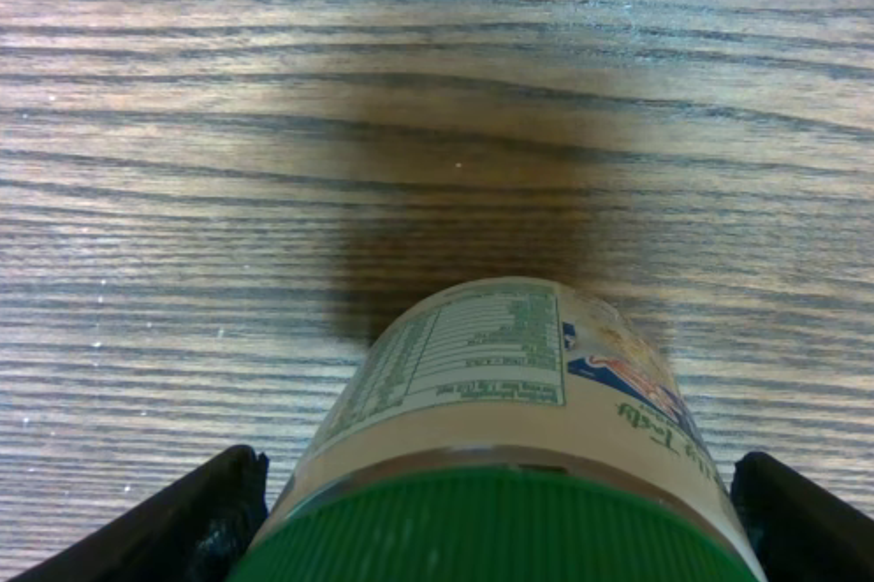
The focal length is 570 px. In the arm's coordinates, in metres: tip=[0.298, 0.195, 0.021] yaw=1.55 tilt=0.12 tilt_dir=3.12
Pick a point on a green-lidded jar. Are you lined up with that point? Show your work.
Green-lidded jar: pixel (505, 468)
Where the gripper would land: (513, 391)
Error right in the picture ≈ -0.001 m
Error up in the picture ≈ 0.024 m, ignoring height (the point only appears below the landing spot because of the viewpoint)
Picture right, in the arm's axes = (cos(yaw), sin(yaw)) = (cos(1.55), sin(1.55)) = (0.021, 1.000)
Picture up, in the arm's axes = (-sin(yaw), cos(yaw)) = (-1.000, 0.021)
Move = error right * picture right + error up * picture up = -0.001 * (0.021, 1.000) + 0.024 * (-1.000, 0.021) = (-0.024, 0.000) m
New position = tip + move = (0.298, 0.195) + (-0.024, 0.000) = (0.274, 0.195) m
Length of the move = sqrt((-0.024)^2 + 0.000^2) = 0.024 m
Lined up (within 0.02 m)? 0.024 >= 0.02, so no
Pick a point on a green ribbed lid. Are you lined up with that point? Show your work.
Green ribbed lid: pixel (466, 526)
Where the gripper would land: (513, 391)
Error right in the picture ≈ -0.004 m
Error up in the picture ≈ 0.022 m, ignoring height (the point only appears below the landing spot because of the viewpoint)
Picture right, in the arm's axes = (cos(yaw), sin(yaw)) = (cos(1.55), sin(1.55)) = (0.021, 1.000)
Picture up, in the arm's axes = (-sin(yaw), cos(yaw)) = (-1.000, 0.021)
Move = error right * picture right + error up * picture up = -0.004 * (0.021, 1.000) + 0.022 * (-1.000, 0.021) = (-0.022, -0.004) m
New position = tip + move = (0.298, 0.195) + (-0.022, -0.004) = (0.276, 0.191) m
Length of the move = sqrt((-0.022)^2 + (-0.004)^2) = 0.022 m
Lined up (within 0.02 m)? 0.022 >= 0.02, so no
